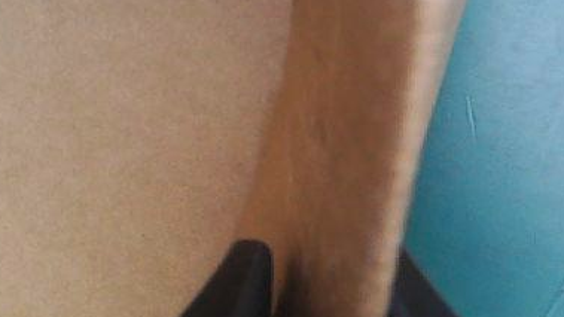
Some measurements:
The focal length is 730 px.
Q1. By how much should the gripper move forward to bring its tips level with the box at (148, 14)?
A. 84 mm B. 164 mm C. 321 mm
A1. A.

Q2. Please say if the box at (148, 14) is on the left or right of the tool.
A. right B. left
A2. B.

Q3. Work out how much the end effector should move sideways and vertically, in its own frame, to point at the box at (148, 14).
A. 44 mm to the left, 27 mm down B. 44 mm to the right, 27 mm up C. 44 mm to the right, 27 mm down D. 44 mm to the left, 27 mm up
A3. D.

